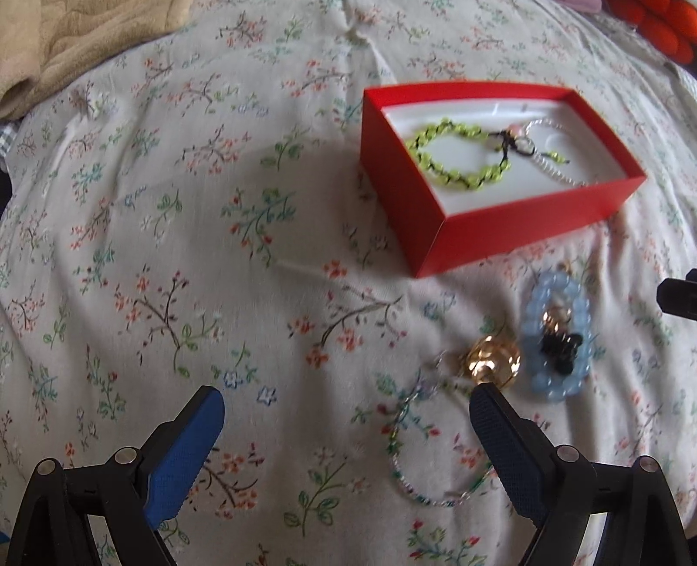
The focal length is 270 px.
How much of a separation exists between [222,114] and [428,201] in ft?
0.63

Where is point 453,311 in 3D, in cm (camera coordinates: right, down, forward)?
(5.6, 1.0, 16.6)

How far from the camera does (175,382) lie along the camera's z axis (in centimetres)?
14.8

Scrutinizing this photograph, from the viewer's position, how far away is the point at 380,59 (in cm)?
23.5

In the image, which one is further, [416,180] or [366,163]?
[366,163]

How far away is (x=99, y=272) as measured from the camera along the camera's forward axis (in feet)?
0.59

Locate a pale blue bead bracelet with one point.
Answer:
[555,337]

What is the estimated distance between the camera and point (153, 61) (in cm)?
25.3

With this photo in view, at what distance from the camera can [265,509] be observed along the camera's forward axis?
12.6cm

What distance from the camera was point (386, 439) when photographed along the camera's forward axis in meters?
0.14

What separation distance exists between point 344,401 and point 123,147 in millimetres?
306

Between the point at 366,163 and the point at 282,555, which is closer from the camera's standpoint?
the point at 282,555

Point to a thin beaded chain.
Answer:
(396,462)

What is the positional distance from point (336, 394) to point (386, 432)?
0.100ft

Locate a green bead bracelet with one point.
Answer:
[452, 152]

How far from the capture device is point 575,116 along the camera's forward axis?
0.576ft

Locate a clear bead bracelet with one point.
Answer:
(549, 168)

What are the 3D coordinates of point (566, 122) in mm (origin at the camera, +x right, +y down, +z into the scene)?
(165, -130, 175)

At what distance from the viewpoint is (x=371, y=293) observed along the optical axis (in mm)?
165

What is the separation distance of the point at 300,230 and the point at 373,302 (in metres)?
0.06

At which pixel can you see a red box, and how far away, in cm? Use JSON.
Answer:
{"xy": [514, 226], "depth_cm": 14.5}
